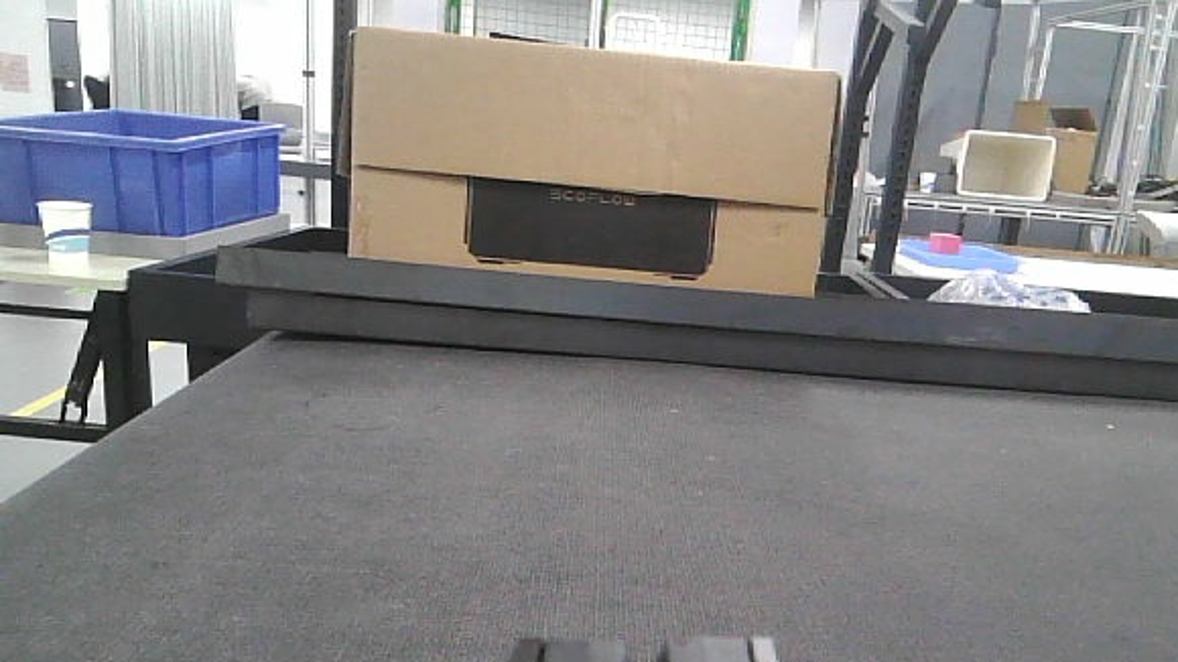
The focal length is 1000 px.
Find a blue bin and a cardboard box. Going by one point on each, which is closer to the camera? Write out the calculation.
Blue bin: pixel (141, 173), depth ~ 148.1 cm
Cardboard box: pixel (590, 159), depth ~ 94.8 cm
Comparison: 94.8 < 148.1
Closer to the camera: cardboard box
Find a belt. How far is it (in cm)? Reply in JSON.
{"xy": [612, 486], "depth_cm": 65.9}
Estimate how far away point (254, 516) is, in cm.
57.2
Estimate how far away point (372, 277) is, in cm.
94.3
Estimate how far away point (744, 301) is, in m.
0.960
